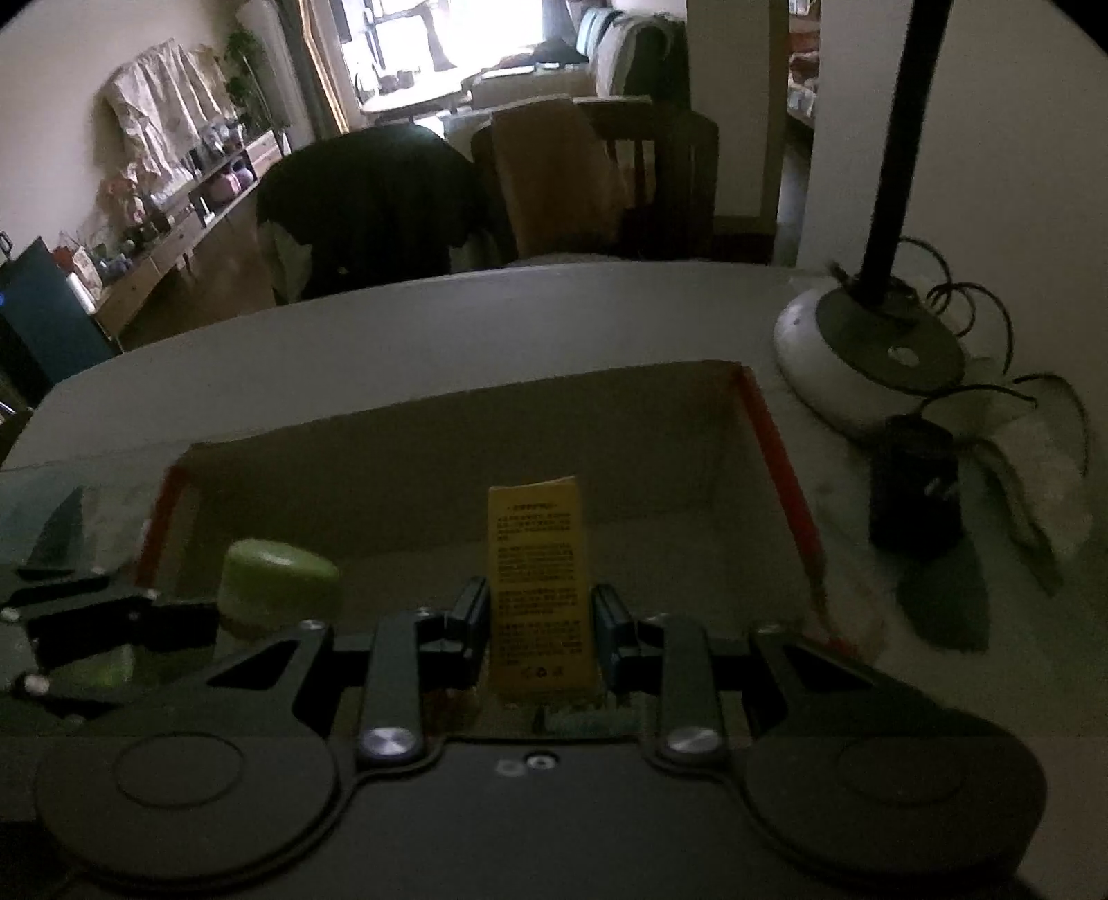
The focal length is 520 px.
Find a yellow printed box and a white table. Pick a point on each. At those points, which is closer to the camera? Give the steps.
Yellow printed box: pixel (537, 575), depth ~ 12.6 cm
White table: pixel (416, 326), depth ~ 43.1 cm
Comparison: 12.6 < 43.1
Closer to the camera: yellow printed box
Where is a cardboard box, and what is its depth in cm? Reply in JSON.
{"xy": [451, 444], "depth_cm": 23.9}
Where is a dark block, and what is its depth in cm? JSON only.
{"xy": [915, 492], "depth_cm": 22.5}
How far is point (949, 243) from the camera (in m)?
0.418
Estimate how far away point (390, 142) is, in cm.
85.0
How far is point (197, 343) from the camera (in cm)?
48.7
